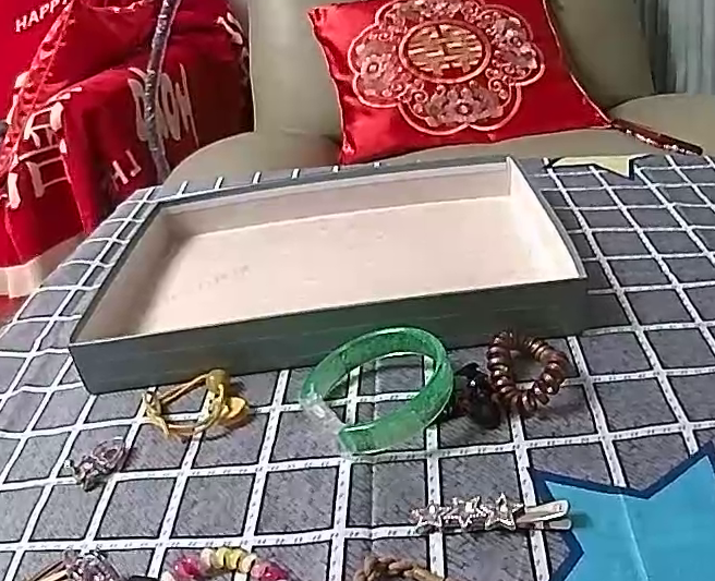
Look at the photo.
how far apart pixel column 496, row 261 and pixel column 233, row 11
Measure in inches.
59.8 in

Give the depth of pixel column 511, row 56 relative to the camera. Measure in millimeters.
1025 mm

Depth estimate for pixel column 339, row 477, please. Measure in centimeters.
28.6 cm

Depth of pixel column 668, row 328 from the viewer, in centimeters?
34.8 cm

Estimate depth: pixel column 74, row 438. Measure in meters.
0.341 m

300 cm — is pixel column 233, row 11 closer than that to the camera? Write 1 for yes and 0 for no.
1

